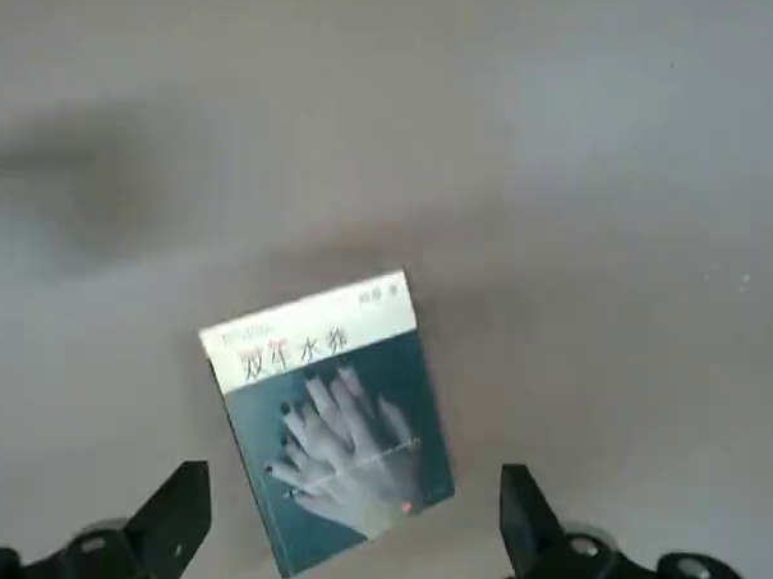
(1) Determine the axial distance between the fingertips and the book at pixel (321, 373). Measure in centimetres. Roughly is fine.
Solution: 24 cm.
(2) lateral offset of the book from the gripper fingers in centimetres? Roughly is fine.
Solution: Left by 5 cm.
